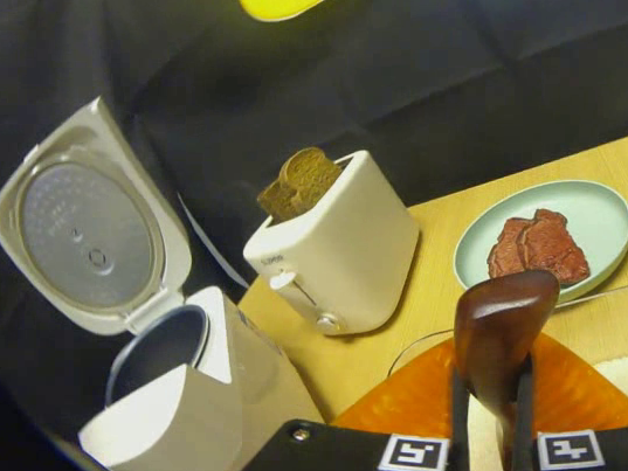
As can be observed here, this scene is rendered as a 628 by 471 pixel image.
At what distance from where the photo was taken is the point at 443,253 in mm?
470

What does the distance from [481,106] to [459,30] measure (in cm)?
14.9

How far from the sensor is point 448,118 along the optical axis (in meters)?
0.567

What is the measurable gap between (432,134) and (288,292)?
39.7 centimetres

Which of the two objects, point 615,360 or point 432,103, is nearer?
point 615,360

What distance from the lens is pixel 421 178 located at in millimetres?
671

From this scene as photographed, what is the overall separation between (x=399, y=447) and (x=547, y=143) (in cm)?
60.6

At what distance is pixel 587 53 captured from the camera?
0.373m

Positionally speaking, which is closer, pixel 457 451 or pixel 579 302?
pixel 457 451

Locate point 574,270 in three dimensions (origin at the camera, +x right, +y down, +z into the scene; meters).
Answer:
(0.229, 0.045, 0.279)

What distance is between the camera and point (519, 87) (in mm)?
470

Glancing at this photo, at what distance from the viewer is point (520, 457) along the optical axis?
0.211ft

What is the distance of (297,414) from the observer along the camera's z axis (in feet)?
1.045

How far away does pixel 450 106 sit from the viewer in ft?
1.812

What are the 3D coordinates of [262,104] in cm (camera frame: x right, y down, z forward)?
(-12.4, -28.7, 73.0)

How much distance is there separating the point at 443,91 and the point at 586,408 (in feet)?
1.921

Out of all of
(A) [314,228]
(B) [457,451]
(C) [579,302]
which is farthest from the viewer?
(A) [314,228]

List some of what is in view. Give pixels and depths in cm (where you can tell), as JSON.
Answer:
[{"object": "white toaster", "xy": [340, 254], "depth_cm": 39.0}, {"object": "dark wooden spoon", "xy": [499, 324], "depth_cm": 8.2}, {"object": "white rice cooker", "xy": [186, 416]}]
